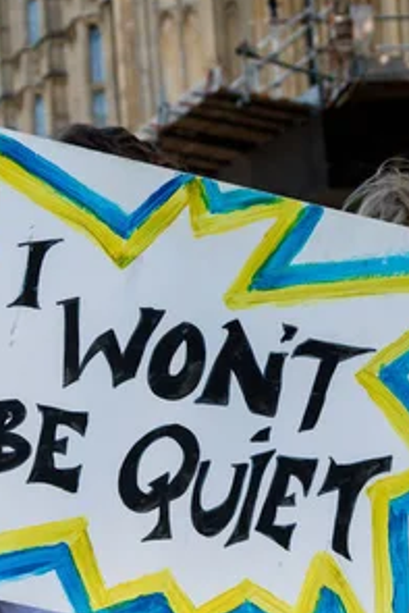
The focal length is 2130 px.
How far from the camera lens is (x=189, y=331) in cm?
276

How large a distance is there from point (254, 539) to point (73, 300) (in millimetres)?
387

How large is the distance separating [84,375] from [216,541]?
0.90 feet

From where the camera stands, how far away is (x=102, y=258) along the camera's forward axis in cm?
277

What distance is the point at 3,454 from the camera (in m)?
2.72

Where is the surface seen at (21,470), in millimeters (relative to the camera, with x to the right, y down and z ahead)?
(-234, 209, 2712)

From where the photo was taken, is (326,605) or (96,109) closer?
(326,605)

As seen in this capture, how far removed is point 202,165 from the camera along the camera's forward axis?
22.1 m

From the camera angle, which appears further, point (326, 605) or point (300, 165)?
point (300, 165)

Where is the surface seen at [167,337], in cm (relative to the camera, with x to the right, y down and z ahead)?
(-5, 4, 275)

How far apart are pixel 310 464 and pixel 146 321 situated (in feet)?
0.93

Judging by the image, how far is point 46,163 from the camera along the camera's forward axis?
277 centimetres

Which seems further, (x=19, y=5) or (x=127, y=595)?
(x=19, y=5)

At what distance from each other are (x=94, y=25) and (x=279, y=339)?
120ft

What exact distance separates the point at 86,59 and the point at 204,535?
3651cm

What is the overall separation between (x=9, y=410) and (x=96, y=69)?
36685 mm

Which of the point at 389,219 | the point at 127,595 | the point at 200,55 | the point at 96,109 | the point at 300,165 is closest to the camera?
the point at 127,595

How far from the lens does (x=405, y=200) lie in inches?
128

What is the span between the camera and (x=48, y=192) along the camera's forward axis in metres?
2.77

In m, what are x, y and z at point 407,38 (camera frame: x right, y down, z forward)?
(1.90, -2.50, 20.12)

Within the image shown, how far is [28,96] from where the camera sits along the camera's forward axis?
1719 inches

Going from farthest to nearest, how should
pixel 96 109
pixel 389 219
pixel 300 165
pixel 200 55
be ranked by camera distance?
pixel 96 109
pixel 200 55
pixel 300 165
pixel 389 219

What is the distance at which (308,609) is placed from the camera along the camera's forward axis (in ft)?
8.89
